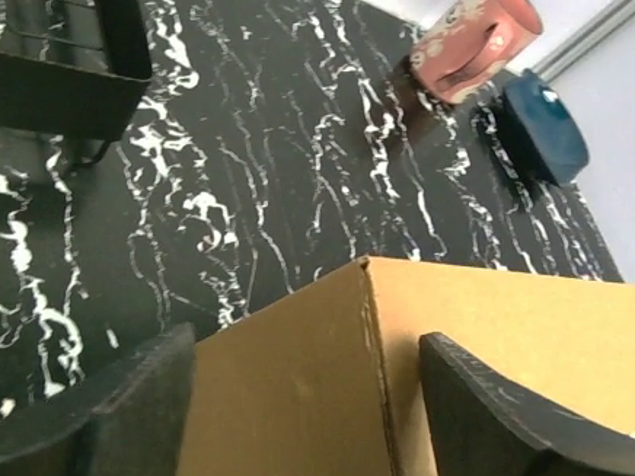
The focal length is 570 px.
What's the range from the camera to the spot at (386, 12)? About 26.9 inches
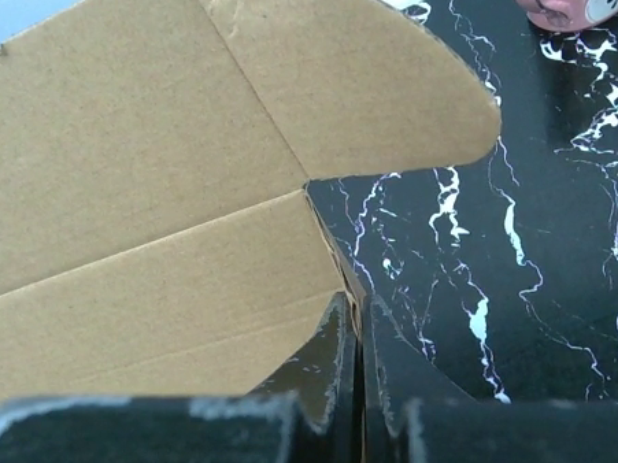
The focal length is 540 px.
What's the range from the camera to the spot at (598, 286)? About 12.1 inches
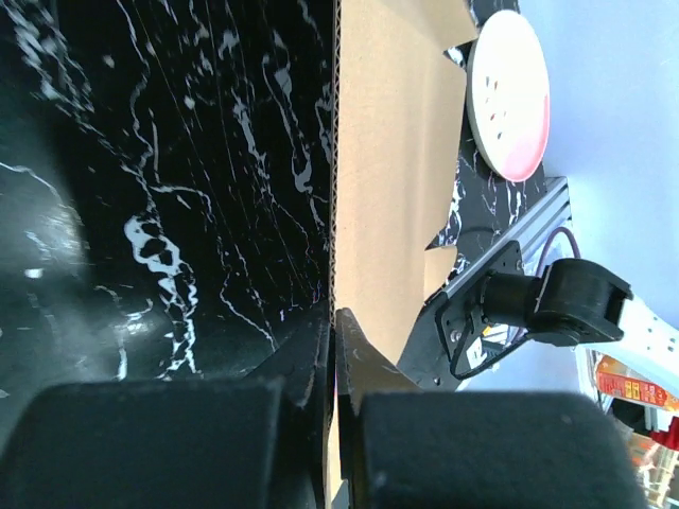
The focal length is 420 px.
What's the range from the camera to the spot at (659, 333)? About 16.5 inches
